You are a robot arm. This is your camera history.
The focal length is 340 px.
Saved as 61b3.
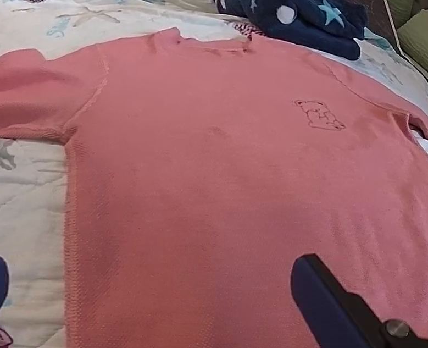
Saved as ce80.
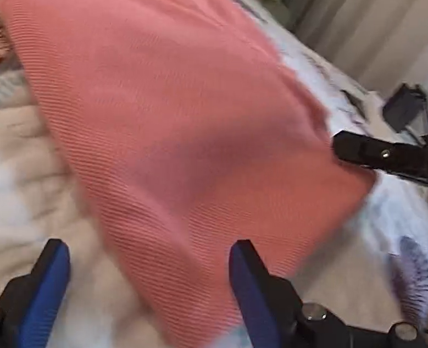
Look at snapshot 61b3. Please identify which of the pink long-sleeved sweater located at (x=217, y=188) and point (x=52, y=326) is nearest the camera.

point (x=52, y=326)

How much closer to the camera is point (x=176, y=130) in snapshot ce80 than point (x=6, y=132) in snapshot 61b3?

8.6 centimeters

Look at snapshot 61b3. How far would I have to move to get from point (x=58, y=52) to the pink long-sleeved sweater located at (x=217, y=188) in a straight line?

27.0 centimeters

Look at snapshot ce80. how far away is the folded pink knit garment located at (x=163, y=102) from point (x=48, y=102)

5.3 centimeters

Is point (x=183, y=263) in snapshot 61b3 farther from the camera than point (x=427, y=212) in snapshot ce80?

no

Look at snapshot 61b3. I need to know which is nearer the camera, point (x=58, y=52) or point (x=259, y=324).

point (x=259, y=324)

